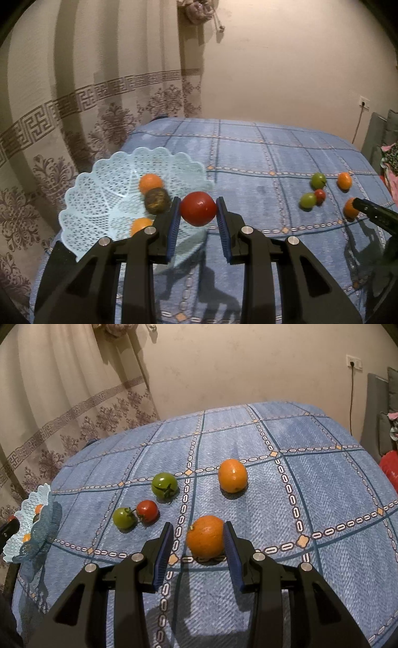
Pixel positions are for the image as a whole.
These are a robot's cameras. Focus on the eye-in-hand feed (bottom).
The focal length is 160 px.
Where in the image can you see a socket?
[356, 361]

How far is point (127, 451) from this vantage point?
1.133 ft

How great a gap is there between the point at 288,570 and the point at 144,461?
28.1 cm

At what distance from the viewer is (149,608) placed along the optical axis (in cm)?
11.1

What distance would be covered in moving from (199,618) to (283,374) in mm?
1144

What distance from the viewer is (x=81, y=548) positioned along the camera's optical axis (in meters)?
0.176

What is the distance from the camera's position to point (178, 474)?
23.8cm

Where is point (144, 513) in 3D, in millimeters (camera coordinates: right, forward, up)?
(-61, 176, -31)

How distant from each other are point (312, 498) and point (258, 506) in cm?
6.3

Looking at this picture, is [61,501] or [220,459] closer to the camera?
[220,459]

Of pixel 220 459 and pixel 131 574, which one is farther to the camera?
pixel 220 459

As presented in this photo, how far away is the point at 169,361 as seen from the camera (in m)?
0.791

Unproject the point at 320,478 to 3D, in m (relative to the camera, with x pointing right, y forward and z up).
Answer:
(0.149, 0.157, 0.009)

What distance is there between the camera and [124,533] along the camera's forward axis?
0.182 meters

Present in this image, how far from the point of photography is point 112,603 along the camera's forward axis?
0.380 ft

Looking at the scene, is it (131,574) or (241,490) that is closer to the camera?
(131,574)

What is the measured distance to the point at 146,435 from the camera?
39.4 centimetres

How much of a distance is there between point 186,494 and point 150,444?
19.3 centimetres
